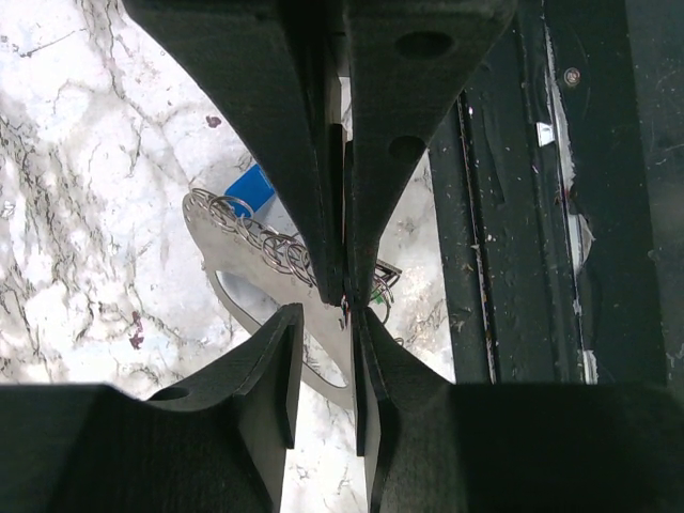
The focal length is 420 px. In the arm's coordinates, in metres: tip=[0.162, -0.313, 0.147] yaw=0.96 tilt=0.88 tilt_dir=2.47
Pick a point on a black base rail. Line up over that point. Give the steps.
Black base rail: at (513, 267)
Going straight down, the gripper lands at: (322, 291)
Error right in the picture ≈ 0.134 m
Error up in the picture ≈ 0.016 m
Picture right, in the arm's axes = (cos(yaw), sin(yaw)) = (cos(0.96), sin(0.96)) = (0.574, 0.819)
Picture up, in the arm's axes = (-sin(yaw), cos(yaw)) = (-0.819, 0.574)
Move = error right × picture right + error up × picture up = 0.134 × (0.574, 0.819) + 0.016 × (-0.819, 0.574) = (0.064, 0.119) m
New position = tip + move = (0.162, -0.313) + (0.064, 0.119) = (0.226, -0.194) m
Distance to move = √(0.064² + 0.119²) = 0.135 m
Lined up already (within 0.02 m)? 0.135 ≥ 0.02, so no
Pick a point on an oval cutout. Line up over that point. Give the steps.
Oval cutout: at (242, 290)
Going straight down, the gripper lands at: (322, 291)
Error right in the picture ≈ -0.054 m
Error up in the picture ≈ 0.002 m
Picture right, in the arm's axes = (cos(yaw), sin(yaw)) = (cos(0.96), sin(0.96)) = (0.574, 0.819)
Picture up, in the arm's axes = (-sin(yaw), cos(yaw)) = (-0.819, 0.574)
Move = error right × picture right + error up × picture up = -0.054 × (0.574, 0.819) + 0.002 × (-0.819, 0.574) = (-0.033, -0.043) m
New position = tip + move = (0.162, -0.313) + (-0.033, -0.043) = (0.129, -0.356) m
Distance to move = √((-0.033)² + (-0.043)²) = 0.054 m
Lined up already (within 0.02 m)? 0.054 ≥ 0.02, so no
